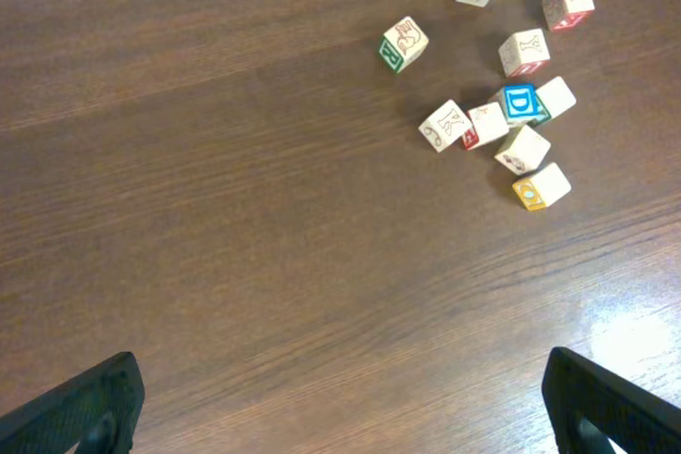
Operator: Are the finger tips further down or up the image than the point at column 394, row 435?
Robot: The finger tips are further up in the image.
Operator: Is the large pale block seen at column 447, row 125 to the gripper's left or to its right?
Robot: I'm going with right.
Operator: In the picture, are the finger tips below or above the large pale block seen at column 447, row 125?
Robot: The finger tips appear below the large pale block seen at column 447, row 125 in the picture.
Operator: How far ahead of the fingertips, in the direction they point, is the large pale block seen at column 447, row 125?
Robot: That'd be 0.290 m.
